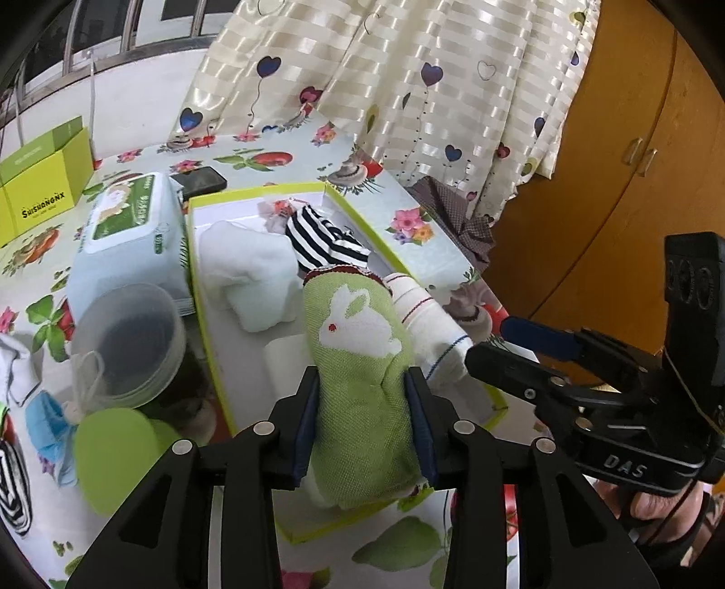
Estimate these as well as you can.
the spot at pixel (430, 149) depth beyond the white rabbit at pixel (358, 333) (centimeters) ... 53
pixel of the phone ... (200, 181)
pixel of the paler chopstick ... can't see any paler chopstick
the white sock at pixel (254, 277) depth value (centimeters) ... 16
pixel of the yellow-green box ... (204, 290)
